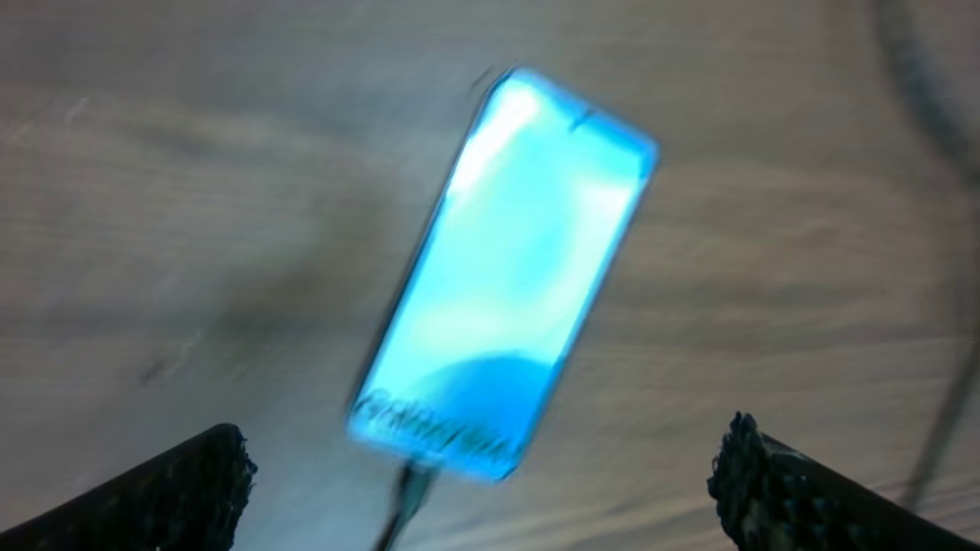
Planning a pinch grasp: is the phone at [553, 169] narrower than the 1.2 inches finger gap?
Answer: No
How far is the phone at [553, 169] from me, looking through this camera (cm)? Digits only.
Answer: 20.0
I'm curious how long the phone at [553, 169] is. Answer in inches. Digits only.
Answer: 6.5
